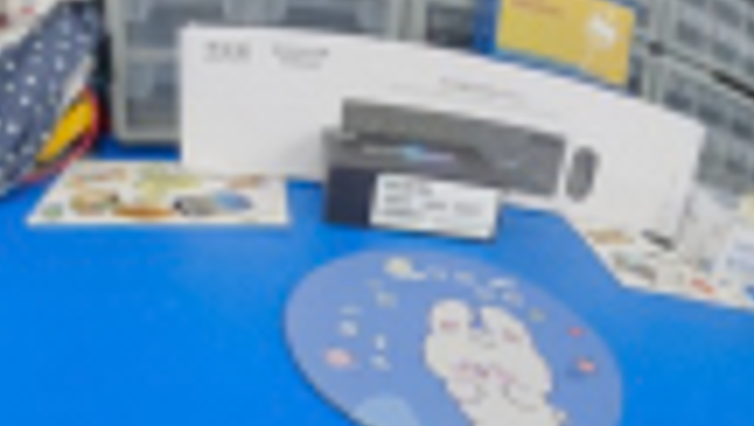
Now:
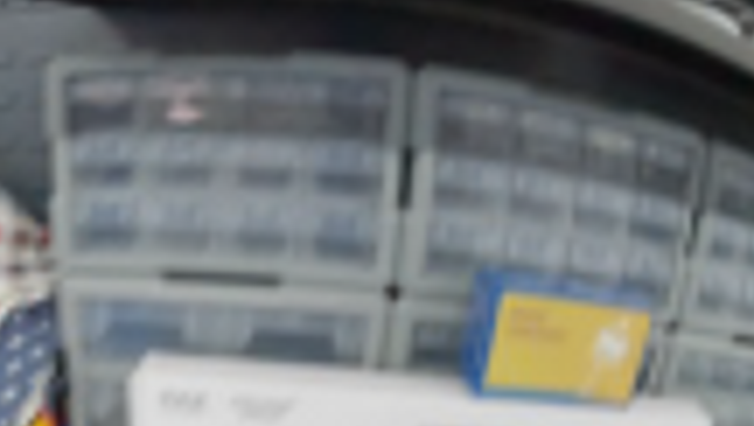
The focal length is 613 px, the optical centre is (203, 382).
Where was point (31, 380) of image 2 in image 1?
[78, 59]
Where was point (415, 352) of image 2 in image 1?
[431, 31]
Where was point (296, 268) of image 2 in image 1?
out of view
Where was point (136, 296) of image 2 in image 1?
out of view
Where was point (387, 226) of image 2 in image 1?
out of view
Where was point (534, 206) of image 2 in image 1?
out of view
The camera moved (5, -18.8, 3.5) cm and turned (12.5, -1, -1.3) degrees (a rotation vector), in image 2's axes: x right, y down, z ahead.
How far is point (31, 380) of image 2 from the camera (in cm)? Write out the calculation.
Same point in image 1: (78, 59)
Lens distortion: too large to triangulate
Estimated depth ≈ 53.7 cm
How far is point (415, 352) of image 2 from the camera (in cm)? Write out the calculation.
Same point in image 1: (431, 31)
Lens distortion: too large to triangulate
Estimated depth ≈ 50.0 cm
